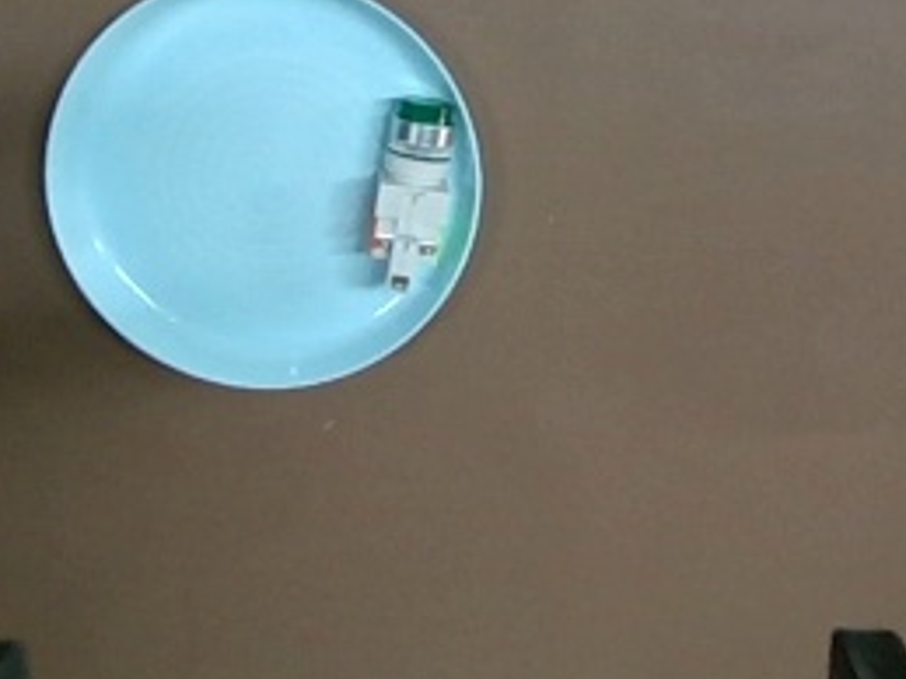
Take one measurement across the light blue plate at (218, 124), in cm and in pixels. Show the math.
True size ≈ 18.6 cm
Opposite edges: (47, 178), (480, 178)
Apparent size = 480 − 47 = 433 px
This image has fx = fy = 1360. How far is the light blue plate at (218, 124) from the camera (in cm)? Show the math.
Distance = focal length × true size / apparent size = 1360 × 18.6 / 433 = 58.4 cm
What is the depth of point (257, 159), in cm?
59.2
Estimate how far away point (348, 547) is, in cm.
63.9
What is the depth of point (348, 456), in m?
0.629
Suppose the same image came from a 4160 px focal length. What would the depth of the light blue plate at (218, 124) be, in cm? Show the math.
Distance = focal length × true size / apparent size = 4160 × 18.6 / 433 = 178.7 cm
